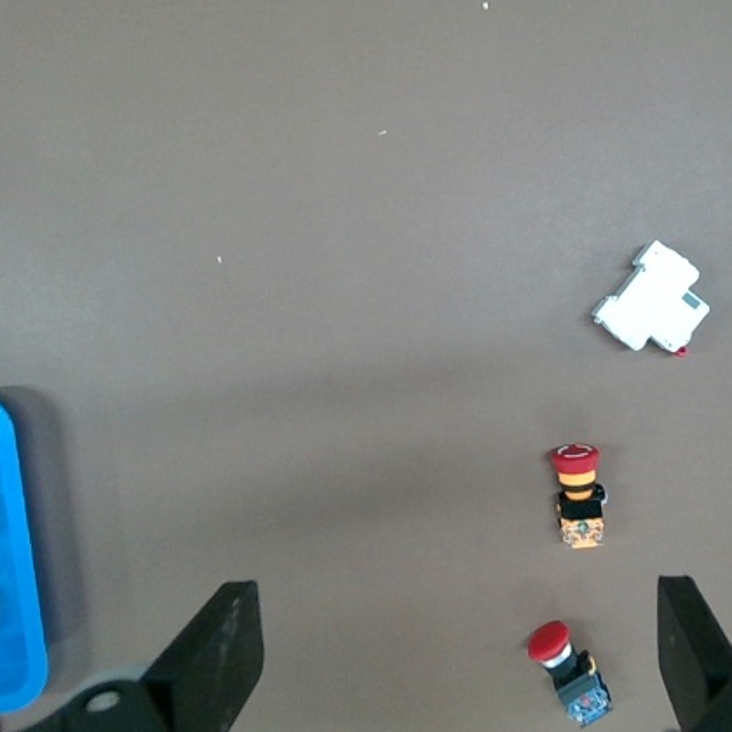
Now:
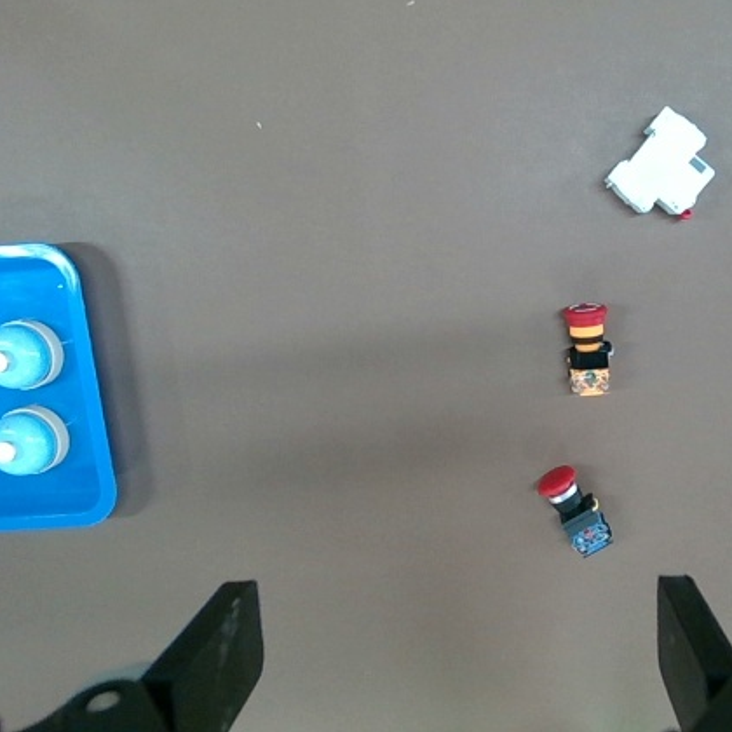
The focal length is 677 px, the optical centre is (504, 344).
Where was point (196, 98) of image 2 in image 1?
[150, 231]
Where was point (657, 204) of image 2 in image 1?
[650, 341]
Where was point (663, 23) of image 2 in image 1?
[649, 152]
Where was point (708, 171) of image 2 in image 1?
[702, 307]
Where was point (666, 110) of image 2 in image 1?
[656, 245]
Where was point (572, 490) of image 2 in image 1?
[566, 652]
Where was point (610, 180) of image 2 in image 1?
[599, 316]
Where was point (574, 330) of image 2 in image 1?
[564, 477]
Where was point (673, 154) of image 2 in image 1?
[665, 290]
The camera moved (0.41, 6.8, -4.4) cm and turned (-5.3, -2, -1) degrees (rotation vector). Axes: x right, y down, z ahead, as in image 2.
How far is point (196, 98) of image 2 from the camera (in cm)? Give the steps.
Same point in image 1: (150, 231)
Lens distortion: small
With the camera's turn undone = (150, 231) rotated by (5.3, 2, 1) degrees = (175, 162)
Shift in y = 162 - 98 = 64 px
Pixels from centre = 162 - 344 = -182 px
Depth = (focal length * move down - pixels from centre * move ahead) / shift = (677 * 6.8 - (-182) * (-4.4)) / 64 = (4603.6 - 800.8) / 64 = 3802.8 / 64 = 59.4 cm
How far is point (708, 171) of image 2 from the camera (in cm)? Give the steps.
Same point in image 1: (702, 307)
Lens distortion: small
With the camera's turn undone = (702, 307) rotated by (5.3, 2, 1) degrees = (731, 247)
Shift in y = 247 - 171 = 76 px
Pixels from centre = 247 - 344 = -97 px
Depth = (focal length * move down - pixels from centre * move ahead) / shift = (677 * 6.8 - (-97) * (-4.4)) / 76 = (4603.6 - 426.8) / 76 = 4176.8 / 76 = 55.0 cm
